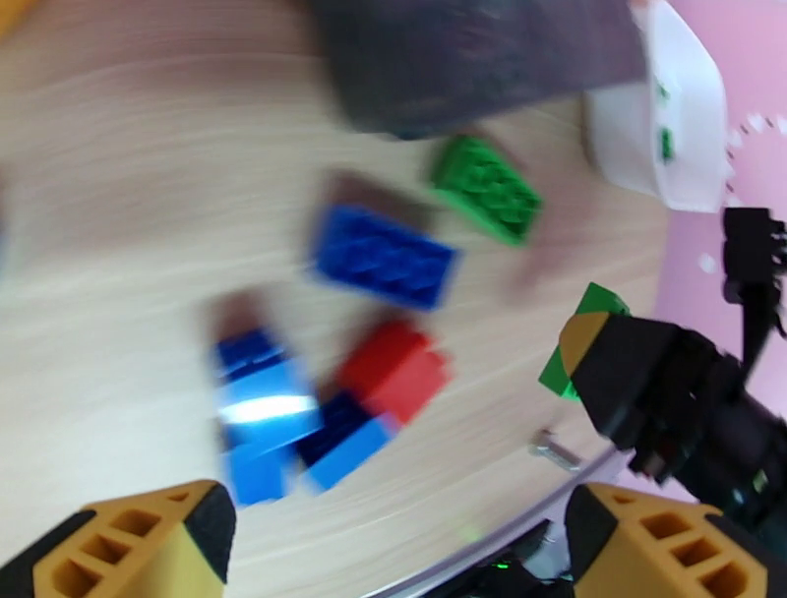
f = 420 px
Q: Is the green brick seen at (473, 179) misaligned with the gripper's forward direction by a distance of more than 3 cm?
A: Yep
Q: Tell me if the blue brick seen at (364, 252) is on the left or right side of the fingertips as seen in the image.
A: Left
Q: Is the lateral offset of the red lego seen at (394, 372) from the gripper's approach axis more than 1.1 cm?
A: Yep
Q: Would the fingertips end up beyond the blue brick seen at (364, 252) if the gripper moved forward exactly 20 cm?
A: Yep
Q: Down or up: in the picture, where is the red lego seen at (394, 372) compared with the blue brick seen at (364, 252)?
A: Down
